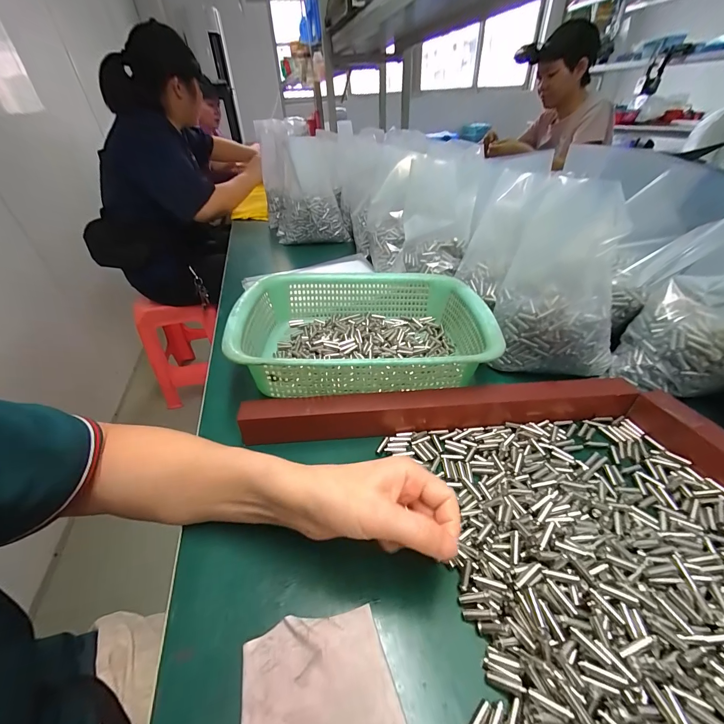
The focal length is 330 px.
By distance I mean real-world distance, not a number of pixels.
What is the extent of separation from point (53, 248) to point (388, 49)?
4.667 ft

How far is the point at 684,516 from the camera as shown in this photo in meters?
0.263

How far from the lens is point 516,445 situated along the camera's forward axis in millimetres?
316

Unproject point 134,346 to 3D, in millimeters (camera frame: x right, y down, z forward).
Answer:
(-1020, -69, 1482)

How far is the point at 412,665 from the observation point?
200 mm

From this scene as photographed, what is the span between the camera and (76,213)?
43.06 inches

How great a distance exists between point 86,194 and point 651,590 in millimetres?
1579

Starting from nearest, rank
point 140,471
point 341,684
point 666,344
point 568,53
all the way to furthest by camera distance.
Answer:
point 341,684, point 140,471, point 666,344, point 568,53

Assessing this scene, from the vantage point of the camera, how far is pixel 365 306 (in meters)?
0.505

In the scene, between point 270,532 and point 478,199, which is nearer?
point 270,532

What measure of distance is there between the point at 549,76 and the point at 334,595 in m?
1.578

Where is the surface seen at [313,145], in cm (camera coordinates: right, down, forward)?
(-11.8, -51.9, 79.4)

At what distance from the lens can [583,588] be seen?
21.1 centimetres

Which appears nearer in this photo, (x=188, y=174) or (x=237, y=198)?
(x=188, y=174)

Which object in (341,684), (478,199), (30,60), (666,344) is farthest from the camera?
(30,60)

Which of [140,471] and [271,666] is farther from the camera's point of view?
[140,471]

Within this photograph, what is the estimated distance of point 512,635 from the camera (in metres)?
0.199

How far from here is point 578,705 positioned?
175mm

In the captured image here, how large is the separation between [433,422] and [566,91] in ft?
4.683

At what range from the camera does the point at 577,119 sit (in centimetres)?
112.9

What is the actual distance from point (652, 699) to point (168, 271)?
4.550 feet

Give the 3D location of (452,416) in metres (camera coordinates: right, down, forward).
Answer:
(0.094, 0.057, 0.342)

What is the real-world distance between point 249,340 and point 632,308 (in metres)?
0.469
